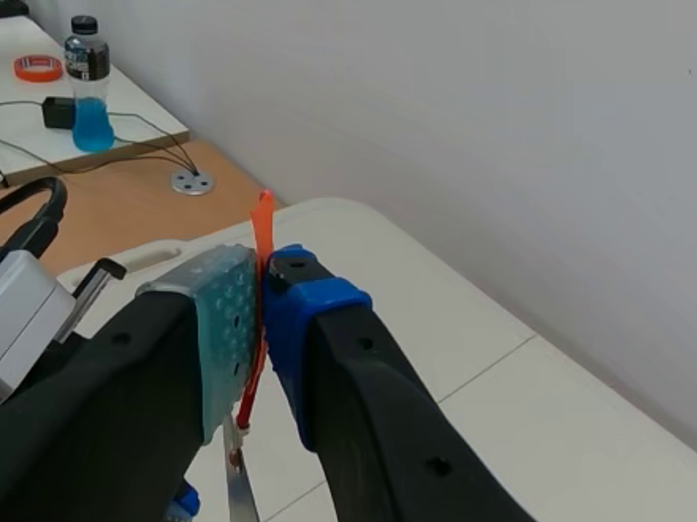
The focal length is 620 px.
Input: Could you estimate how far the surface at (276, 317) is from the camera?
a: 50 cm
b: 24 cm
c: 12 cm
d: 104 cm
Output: c: 12 cm
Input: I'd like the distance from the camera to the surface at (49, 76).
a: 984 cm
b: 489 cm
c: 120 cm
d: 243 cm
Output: c: 120 cm
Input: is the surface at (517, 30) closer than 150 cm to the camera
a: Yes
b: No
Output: a: Yes
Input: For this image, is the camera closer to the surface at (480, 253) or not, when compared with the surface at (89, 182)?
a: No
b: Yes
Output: b: Yes
